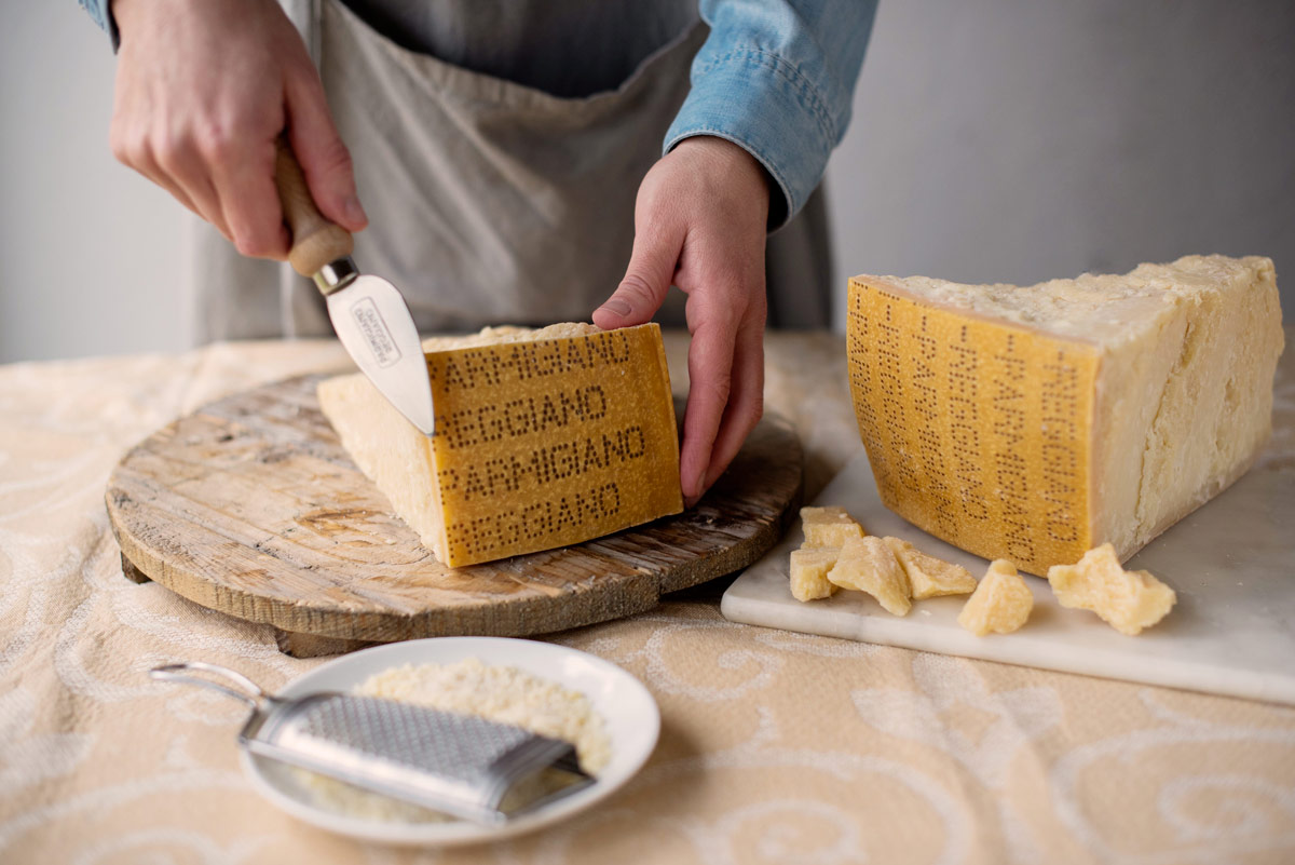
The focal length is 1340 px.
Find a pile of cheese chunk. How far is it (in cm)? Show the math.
Location: (937, 577)
Edges: (791, 556), (1172, 605)
Apparent size = √((1172 - 791)² + (605 - 556)²) = 384 px
Actual size ≈ 17.2 cm
Distance = focal length · actual size / apparent size = 1340 · 17.2 / 384 = 60.0 cm
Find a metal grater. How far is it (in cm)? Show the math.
Location: (401, 747)
Edges: (149, 674), (584, 786)
Apparent size = √((584 - 149)² + (786 - 674)²) = 449 px
Actual size ≈ 15.9 cm
Distance = focal length · actual size / apparent size = 1340 · 15.9 / 449 = 47.5 cm
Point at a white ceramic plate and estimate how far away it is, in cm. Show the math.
Location: (504, 652)
Edges: (244, 769), (655, 703)
Apparent size = √((655 - 244)² + (769 - 703)²) = 416 px
Actual size ≈ 16.2 cm
Distance = focal length · actual size / apparent size = 1340 · 16.2 / 416 = 52.2 cm
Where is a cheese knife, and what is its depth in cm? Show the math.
Location: (355, 300)
Edges: (280, 140), (433, 428)
Apparent size = √((433 - 280)² + (428 - 140)²) = 326 px
Actual size ≈ 14.7 cm
Distance = focal length · actual size / apparent size = 1340 · 14.7 / 326 = 60.4 cm
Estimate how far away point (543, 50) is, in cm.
99.6
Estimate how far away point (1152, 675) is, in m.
0.56
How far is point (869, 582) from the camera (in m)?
0.60
